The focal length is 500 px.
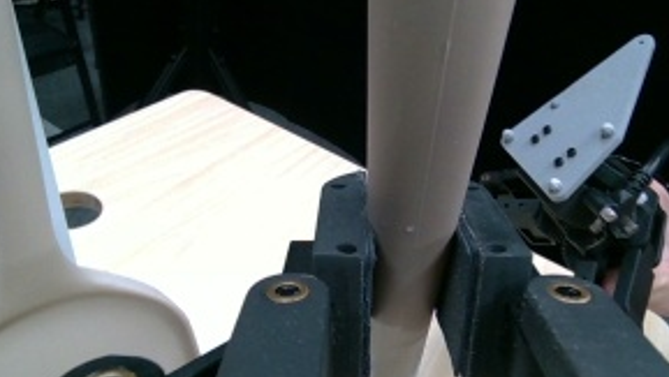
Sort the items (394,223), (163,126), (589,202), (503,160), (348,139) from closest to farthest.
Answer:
(394,223) < (589,202) < (163,126) < (503,160) < (348,139)

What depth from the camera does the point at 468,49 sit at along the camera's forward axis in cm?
6.5

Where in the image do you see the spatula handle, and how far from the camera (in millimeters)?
(431, 114), 71 millimeters

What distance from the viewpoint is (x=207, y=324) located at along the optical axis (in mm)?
377

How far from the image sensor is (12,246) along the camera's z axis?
136 mm

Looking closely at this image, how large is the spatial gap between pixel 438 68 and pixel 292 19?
1.433 meters

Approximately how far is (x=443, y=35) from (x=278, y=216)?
43.4 centimetres

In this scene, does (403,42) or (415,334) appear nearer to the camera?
(403,42)

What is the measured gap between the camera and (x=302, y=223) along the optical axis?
1.598 ft

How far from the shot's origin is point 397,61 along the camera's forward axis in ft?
0.221

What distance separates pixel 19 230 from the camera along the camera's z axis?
0.135 metres

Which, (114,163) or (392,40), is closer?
(392,40)

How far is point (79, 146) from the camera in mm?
515

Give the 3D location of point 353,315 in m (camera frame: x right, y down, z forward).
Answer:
(0.003, 0.021, 0.083)

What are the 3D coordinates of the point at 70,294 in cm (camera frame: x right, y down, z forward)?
(-8.0, 3.2, 15.4)

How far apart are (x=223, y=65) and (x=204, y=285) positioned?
1.203 meters

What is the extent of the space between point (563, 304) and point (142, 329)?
153 millimetres

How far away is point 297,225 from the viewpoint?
1.587 feet
